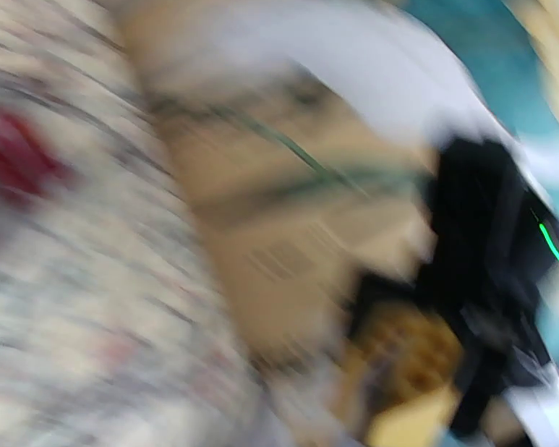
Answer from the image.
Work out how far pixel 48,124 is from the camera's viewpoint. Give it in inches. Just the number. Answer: 18.4
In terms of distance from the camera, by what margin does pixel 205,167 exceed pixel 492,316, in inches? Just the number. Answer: 21.4
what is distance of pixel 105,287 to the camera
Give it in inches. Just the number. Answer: 18.4
